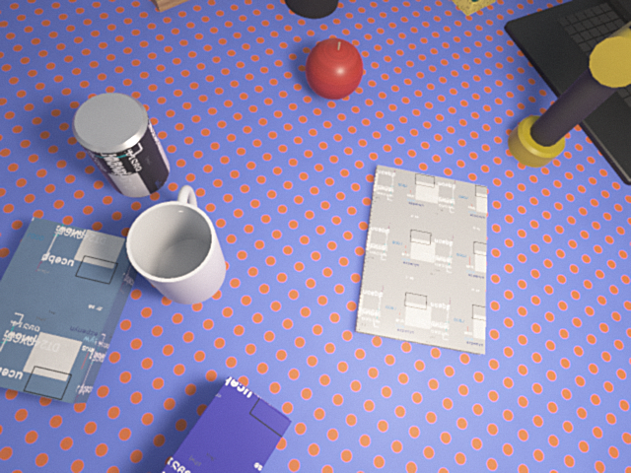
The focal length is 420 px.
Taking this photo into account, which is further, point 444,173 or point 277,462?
point 444,173

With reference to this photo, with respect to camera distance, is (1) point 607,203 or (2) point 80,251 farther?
(1) point 607,203

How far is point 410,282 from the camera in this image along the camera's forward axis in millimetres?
502

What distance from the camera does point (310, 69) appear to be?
55.2 cm

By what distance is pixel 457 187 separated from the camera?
55.5 centimetres

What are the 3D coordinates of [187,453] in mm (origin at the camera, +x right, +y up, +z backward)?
(-110, -188, -362)

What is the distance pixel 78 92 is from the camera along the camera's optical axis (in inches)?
22.09

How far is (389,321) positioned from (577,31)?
0.587m

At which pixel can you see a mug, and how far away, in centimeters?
(177, 249), 49.5 centimeters

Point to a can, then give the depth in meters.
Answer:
(121,143), 0.419 meters

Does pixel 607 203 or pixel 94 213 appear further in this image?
pixel 607 203

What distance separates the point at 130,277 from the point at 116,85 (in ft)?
0.919

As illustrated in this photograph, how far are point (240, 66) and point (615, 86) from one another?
18.20 inches

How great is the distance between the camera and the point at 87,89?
0.564m

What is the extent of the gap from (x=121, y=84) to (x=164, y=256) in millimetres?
261

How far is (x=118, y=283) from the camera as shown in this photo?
0.445m

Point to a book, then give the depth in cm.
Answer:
(61, 308), 43.0 cm

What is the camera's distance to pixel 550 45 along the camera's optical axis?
66.5 centimetres

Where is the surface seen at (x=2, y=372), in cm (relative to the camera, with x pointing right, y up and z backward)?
(-30.2, -13.2, -40.4)

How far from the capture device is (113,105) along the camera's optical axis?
1.420 feet
